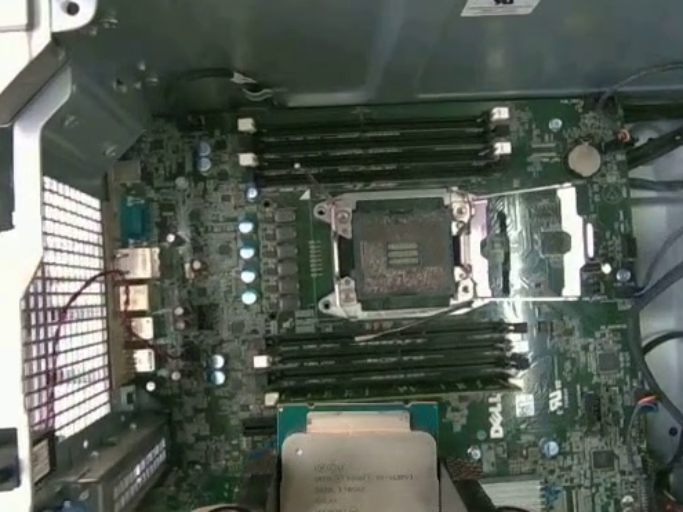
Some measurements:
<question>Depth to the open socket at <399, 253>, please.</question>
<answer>The open socket at <399, 253> appears at a camera distance of 32.8 cm.</answer>
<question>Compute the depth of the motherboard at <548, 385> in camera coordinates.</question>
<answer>Along the camera's viewing axis, the motherboard at <548, 385> is 33.1 cm out.</answer>
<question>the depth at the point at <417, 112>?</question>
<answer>The distance between the camera and the point at <417, 112> comes out to 33.5 cm.</answer>
